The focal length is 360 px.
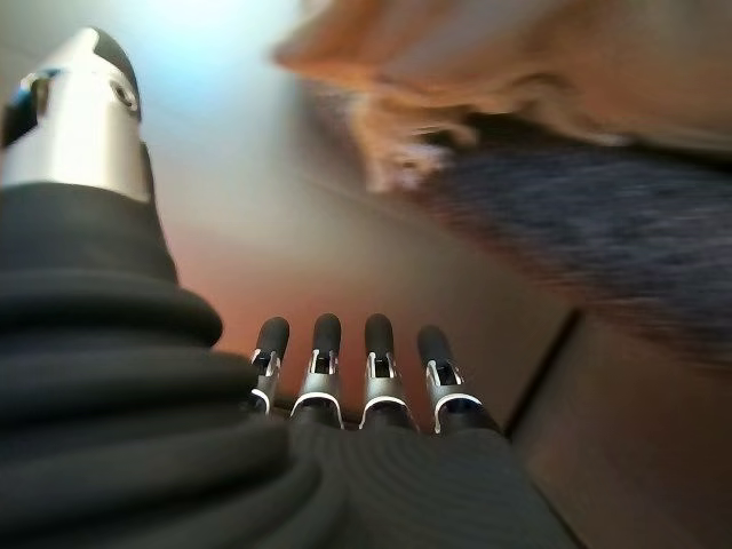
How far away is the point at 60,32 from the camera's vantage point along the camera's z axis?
1.449ft

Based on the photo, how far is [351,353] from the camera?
1.863ft

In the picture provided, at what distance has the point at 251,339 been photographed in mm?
528
